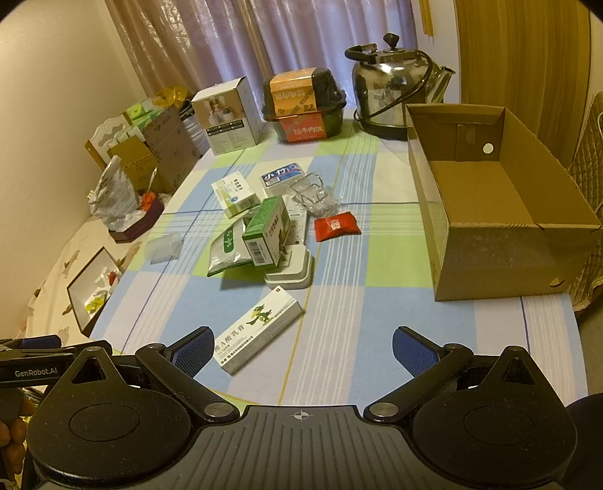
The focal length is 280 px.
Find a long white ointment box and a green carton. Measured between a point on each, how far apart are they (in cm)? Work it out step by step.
Long white ointment box: at (260, 334), depth ~ 33.0 cm
Green carton: at (266, 234), depth ~ 35.2 cm
Difference in the image plane ~ 12.2 cm
Depth difference = 35.2 - 33.0 = 2.2 cm
Distance = sqrt(difference in the image plane**2 + depth difference**2) = sqrt(12.2**2 + 2.2**2) = 12.4 cm
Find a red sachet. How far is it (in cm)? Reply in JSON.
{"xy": [336, 226], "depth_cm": 43.4}
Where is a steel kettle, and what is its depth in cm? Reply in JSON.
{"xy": [392, 94], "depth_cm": 51.6}
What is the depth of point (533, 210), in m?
0.35
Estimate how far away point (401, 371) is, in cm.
28.4
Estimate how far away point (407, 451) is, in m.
0.04
